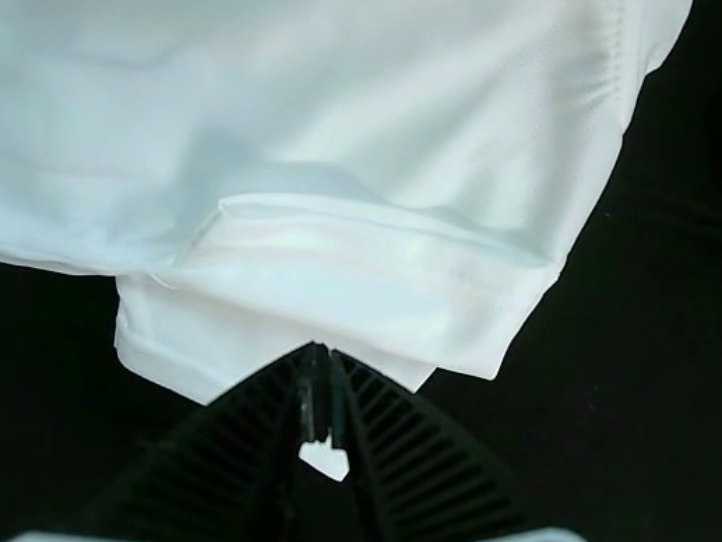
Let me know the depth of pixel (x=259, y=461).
9.9 cm
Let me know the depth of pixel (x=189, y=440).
10.3 cm
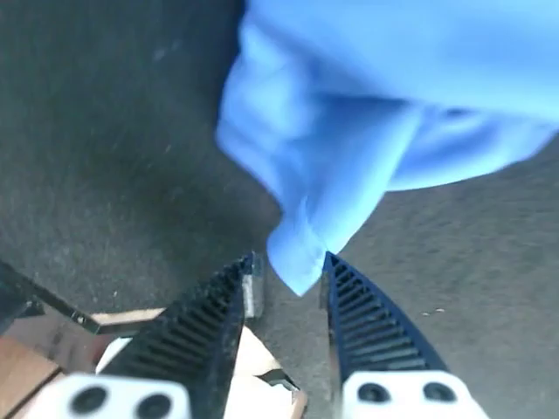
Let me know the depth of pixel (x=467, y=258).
16.7 cm
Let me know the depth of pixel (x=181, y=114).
14.0 cm
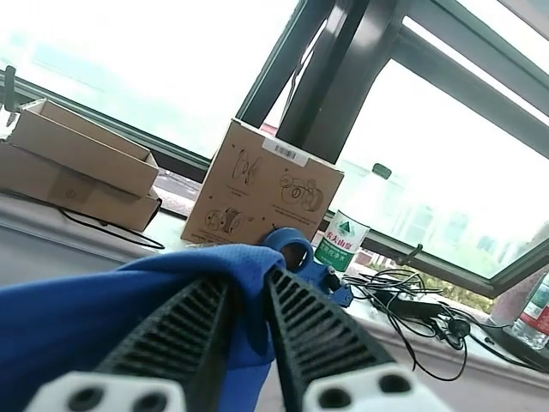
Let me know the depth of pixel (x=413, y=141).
84.3 cm
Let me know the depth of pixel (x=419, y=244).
94.9 cm
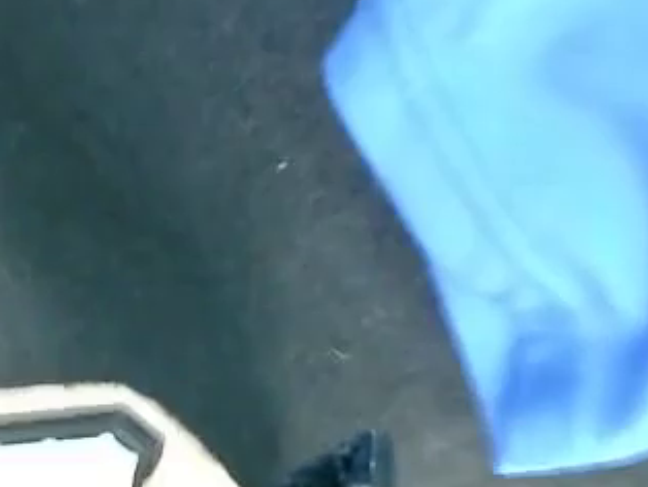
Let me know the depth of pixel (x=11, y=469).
23.9 cm
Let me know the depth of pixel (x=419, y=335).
19.7 cm
